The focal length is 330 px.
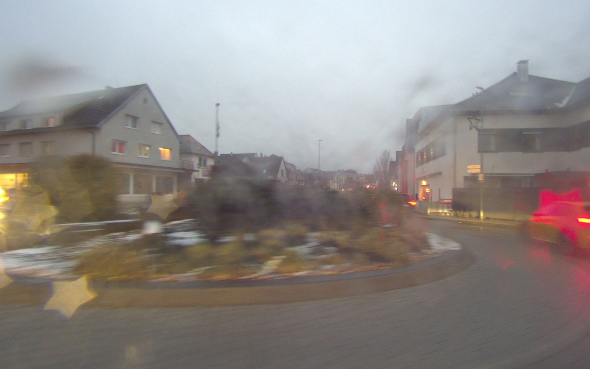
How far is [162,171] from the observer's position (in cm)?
3975

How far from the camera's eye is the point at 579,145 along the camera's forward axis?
2130cm

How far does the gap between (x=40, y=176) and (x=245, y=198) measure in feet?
18.5

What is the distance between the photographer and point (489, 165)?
24069mm

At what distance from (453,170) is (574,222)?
1718 centimetres

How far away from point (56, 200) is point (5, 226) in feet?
4.77

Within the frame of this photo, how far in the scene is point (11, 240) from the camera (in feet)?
19.9

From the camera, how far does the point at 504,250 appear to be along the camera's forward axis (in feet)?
26.3

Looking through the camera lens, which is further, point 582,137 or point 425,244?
point 582,137

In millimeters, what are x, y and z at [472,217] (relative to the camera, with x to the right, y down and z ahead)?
(10594, 1904, 19345)

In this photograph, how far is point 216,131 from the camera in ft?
91.1

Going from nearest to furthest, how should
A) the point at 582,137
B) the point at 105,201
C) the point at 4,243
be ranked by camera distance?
the point at 4,243 < the point at 105,201 < the point at 582,137

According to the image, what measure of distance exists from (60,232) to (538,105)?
1108 inches

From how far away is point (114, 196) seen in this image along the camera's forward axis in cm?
871

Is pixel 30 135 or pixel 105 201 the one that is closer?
pixel 105 201

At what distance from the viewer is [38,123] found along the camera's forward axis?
36061 millimetres

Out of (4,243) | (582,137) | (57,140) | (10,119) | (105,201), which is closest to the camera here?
(4,243)

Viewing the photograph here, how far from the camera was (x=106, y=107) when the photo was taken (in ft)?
111

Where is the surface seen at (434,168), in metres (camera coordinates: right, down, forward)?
(12.33, -1.40, 28.86)

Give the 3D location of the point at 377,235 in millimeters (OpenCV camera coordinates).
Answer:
(1646, 978, 6565)

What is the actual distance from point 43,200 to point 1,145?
139 feet

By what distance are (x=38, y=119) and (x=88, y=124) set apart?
775 cm

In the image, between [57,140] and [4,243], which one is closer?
[4,243]
